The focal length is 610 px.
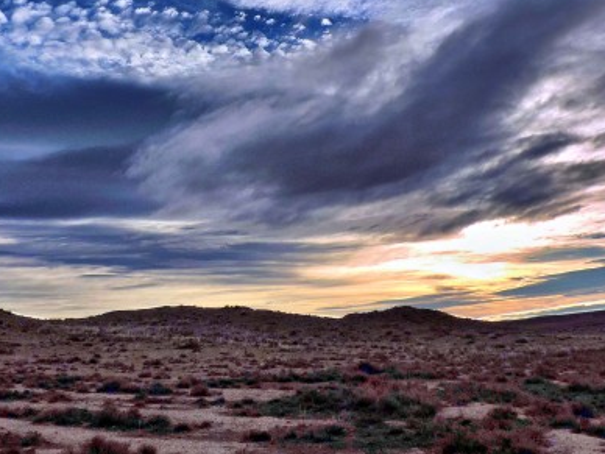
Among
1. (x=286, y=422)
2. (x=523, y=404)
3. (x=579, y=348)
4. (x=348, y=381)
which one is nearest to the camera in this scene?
(x=286, y=422)

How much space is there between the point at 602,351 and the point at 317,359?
1980 cm

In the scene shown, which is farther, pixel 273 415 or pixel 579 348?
pixel 579 348

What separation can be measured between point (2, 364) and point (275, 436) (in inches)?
1155

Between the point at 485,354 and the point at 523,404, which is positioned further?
the point at 485,354

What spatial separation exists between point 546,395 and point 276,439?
12.7m

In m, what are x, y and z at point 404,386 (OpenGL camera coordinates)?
(3.91, -6.23, -25.80)

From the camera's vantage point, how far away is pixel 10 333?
2530 inches

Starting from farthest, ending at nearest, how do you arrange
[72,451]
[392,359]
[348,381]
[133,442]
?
[392,359] > [348,381] > [133,442] > [72,451]

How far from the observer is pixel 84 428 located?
16678 mm

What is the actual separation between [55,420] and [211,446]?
5734mm

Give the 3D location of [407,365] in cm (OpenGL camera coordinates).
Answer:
(585, -787, -3730)

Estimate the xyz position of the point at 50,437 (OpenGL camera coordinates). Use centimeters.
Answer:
(-620, -512, -1492)

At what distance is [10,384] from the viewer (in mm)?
26556

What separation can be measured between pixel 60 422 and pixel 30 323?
66.6m

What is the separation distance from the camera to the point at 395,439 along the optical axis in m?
15.7

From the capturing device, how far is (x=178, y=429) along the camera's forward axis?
1661 centimetres

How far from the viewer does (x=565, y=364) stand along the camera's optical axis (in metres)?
37.2

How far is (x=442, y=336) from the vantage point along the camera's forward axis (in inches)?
3246

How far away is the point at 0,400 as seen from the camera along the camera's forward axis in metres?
22.0

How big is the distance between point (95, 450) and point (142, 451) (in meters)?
1.01

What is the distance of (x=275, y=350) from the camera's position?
179 feet

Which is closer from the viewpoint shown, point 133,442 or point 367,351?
point 133,442
